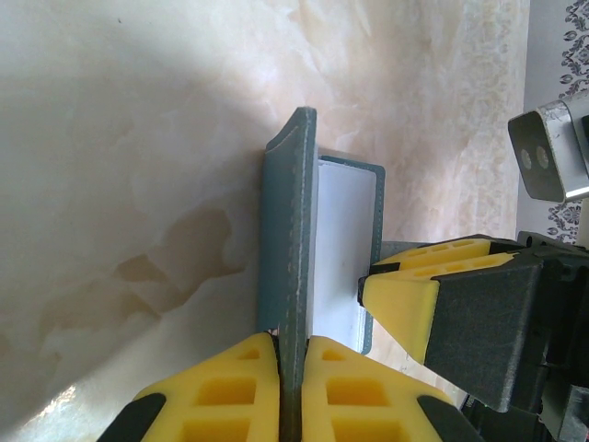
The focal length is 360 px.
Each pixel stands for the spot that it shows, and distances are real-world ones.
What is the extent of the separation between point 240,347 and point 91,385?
0.04m

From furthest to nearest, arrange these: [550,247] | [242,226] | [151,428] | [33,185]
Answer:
1. [550,247]
2. [242,226]
3. [33,185]
4. [151,428]

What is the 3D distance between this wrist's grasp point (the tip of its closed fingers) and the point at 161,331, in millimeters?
41

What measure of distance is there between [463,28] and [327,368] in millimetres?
317

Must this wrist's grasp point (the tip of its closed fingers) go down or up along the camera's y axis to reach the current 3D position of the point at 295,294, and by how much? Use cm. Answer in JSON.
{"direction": "up", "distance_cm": 1.9}

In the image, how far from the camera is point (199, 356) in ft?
0.39

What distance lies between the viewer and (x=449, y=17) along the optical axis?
0.26 meters

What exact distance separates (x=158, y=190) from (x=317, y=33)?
0.318 feet

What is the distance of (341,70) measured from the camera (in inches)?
6.52

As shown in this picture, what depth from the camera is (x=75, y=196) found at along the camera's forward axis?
8.6cm

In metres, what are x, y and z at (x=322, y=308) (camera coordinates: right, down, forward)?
(0.015, 0.038, 0.163)

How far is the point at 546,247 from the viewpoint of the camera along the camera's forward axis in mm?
151

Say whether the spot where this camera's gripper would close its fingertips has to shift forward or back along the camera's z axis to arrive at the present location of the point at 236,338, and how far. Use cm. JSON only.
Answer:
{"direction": "forward", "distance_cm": 3.7}

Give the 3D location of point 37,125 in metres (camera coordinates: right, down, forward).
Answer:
(-0.056, -0.022, 0.079)

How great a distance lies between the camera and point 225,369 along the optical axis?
73 mm

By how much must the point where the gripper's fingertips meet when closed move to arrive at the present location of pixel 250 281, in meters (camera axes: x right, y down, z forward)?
(-0.015, -0.013, 0.040)

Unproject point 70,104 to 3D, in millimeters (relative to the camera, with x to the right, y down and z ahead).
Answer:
(-51, -28, 84)

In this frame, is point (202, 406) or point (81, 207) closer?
point (202, 406)

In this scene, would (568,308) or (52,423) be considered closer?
(52,423)

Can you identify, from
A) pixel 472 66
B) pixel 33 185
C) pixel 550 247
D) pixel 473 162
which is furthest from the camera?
pixel 473 162

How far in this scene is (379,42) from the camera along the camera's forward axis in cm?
18.9

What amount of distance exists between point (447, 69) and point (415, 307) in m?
0.21

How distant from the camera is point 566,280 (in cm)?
13.0

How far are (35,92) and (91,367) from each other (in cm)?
6.8

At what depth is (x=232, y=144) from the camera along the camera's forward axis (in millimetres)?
121

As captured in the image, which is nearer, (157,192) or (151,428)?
(151,428)

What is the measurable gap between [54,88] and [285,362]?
7.9cm
